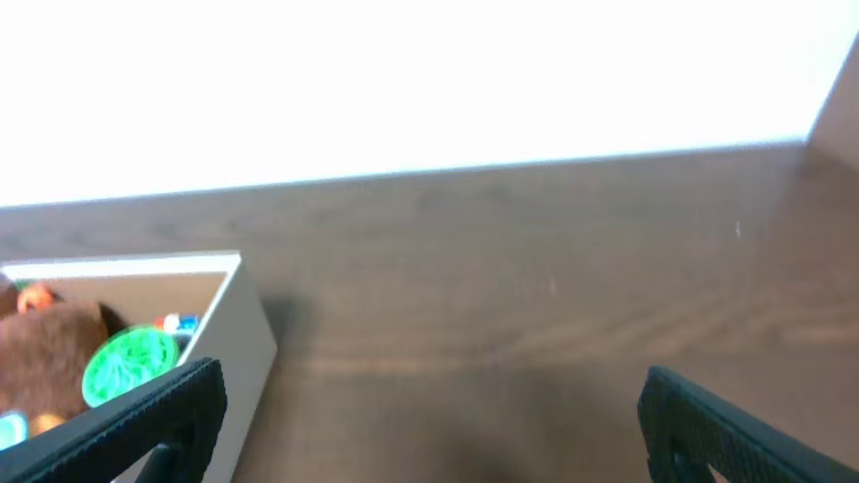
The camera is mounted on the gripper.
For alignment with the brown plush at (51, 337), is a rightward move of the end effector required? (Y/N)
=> N
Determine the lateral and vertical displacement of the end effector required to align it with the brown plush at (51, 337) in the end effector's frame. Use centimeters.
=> left by 24.0 cm; down by 10.0 cm
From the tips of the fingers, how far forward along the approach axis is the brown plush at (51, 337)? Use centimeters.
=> 15.1 cm
